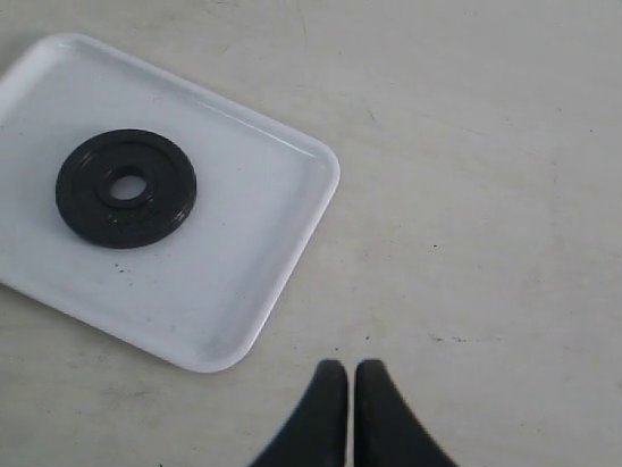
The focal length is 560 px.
### The distance from the gripper fingertips to the white tray at pixel (190, 298) is what in millimeters?
279

